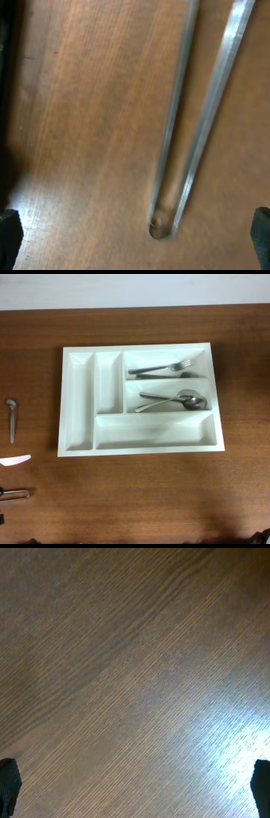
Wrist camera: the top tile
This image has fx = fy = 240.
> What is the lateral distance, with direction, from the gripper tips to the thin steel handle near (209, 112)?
5.2 cm to the right
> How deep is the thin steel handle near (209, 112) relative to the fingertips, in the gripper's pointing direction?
roughly 9.5 cm
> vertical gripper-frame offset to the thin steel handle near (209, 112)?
1.0 cm up
